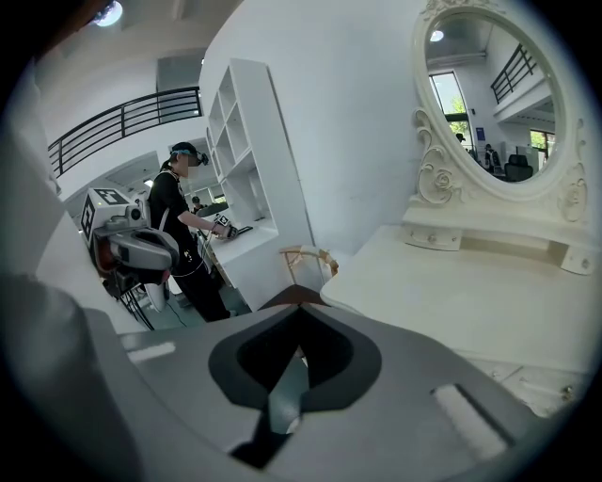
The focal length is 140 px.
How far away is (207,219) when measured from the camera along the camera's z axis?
172.6 centimetres

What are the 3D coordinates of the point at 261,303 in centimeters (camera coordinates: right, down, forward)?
(-24.7, 40.9, 82.8)

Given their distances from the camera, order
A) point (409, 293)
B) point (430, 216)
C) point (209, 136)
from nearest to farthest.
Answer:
point (409, 293)
point (430, 216)
point (209, 136)

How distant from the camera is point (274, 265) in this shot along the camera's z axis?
2.813 ft

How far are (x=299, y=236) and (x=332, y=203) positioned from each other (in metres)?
0.318

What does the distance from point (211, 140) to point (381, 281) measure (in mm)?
1851

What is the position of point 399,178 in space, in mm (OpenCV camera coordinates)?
(385, -236, 472)

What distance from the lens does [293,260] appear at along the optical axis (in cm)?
81.8

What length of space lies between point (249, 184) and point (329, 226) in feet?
3.354

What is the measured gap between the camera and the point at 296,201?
912 mm

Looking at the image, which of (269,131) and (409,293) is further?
(269,131)

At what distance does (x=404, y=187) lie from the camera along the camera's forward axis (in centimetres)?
46.8

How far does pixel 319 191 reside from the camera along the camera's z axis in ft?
2.698

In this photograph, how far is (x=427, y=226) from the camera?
329mm

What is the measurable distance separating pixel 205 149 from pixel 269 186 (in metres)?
3.400

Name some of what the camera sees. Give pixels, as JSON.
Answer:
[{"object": "mirror", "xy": [489, 104]}]

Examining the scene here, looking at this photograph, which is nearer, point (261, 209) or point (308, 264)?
point (308, 264)

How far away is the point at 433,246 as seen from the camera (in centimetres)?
33.5
